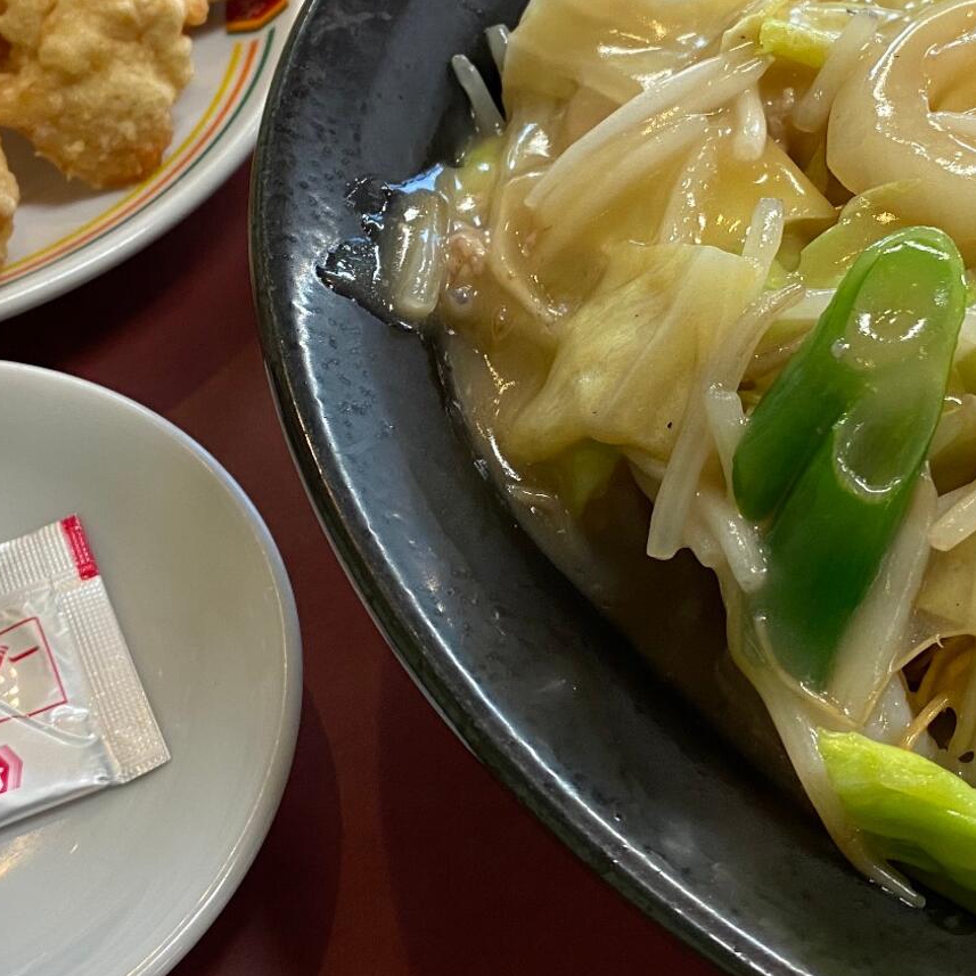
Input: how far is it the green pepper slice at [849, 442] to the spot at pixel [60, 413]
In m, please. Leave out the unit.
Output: 0.114
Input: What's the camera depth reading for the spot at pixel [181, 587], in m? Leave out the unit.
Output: 0.241
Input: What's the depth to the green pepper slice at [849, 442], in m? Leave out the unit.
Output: 0.196
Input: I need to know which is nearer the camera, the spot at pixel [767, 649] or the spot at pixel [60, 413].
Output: spot at pixel [767, 649]
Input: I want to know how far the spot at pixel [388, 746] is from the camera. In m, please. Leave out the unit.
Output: 0.238
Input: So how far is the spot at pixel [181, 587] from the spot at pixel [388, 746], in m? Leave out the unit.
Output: 0.034
